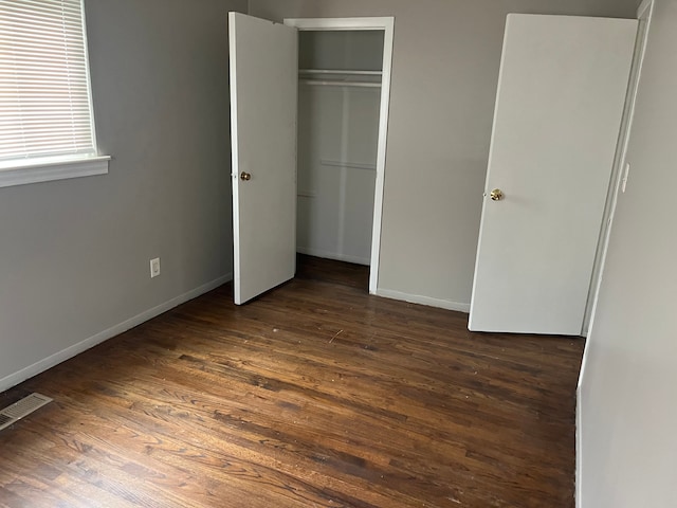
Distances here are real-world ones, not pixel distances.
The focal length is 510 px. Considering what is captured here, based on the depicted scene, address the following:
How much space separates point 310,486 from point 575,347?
1986 mm

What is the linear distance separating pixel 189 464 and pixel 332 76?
3.32 meters

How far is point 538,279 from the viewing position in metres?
3.17

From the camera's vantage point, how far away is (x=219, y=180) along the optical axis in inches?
146

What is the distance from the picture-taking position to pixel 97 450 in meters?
2.07

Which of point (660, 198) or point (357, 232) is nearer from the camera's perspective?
point (660, 198)

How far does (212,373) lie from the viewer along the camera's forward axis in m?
2.68

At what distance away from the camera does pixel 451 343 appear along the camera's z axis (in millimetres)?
3133

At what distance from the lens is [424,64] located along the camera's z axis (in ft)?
10.9

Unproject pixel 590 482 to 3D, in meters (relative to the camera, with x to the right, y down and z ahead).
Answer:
(0.84, 0.76, 1.71)

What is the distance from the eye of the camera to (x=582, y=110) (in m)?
2.85

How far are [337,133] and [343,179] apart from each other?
0.40m

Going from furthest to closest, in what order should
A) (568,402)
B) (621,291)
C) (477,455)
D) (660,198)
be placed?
1. (568,402)
2. (477,455)
3. (621,291)
4. (660,198)

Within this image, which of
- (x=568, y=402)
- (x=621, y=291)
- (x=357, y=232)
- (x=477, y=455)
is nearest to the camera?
(x=621, y=291)

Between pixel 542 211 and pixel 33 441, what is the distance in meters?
2.81

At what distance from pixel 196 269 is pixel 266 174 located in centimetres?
84

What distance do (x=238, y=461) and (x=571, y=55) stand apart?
2623mm

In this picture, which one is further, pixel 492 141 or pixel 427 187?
pixel 427 187

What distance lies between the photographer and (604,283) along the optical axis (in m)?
2.27

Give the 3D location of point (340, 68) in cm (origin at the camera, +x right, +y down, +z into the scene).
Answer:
(1, -155, 430)

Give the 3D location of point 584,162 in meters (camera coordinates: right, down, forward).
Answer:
(1.40, -0.52, 2.93)

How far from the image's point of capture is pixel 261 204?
11.6 ft
